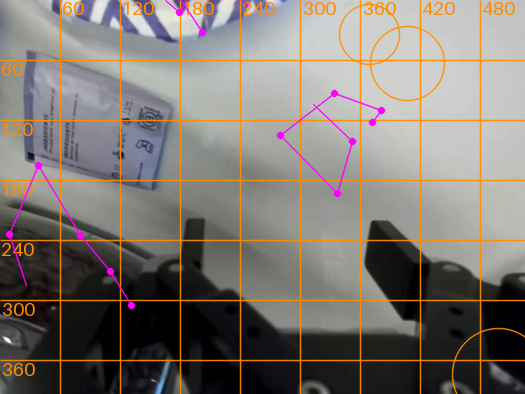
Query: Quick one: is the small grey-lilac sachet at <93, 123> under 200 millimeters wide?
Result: Yes.
